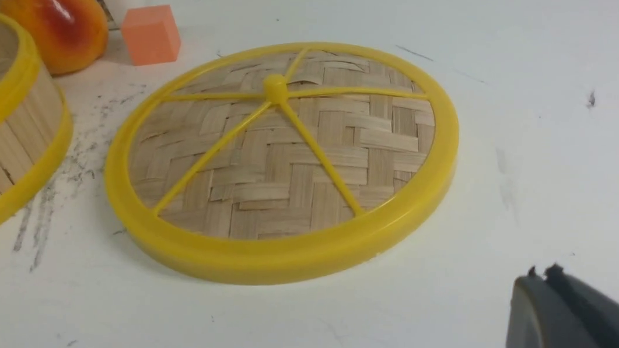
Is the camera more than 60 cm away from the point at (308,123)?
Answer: nope
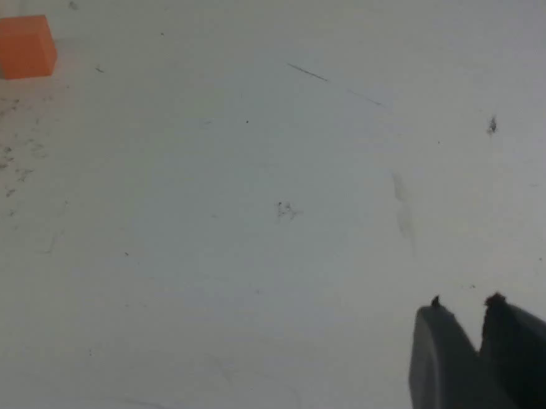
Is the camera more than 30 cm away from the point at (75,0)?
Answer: yep
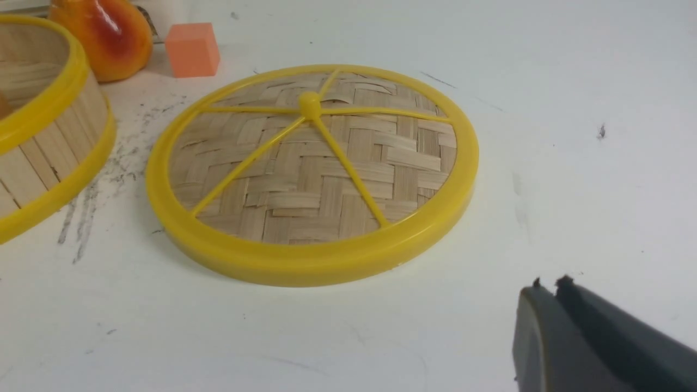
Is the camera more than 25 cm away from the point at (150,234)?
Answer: yep
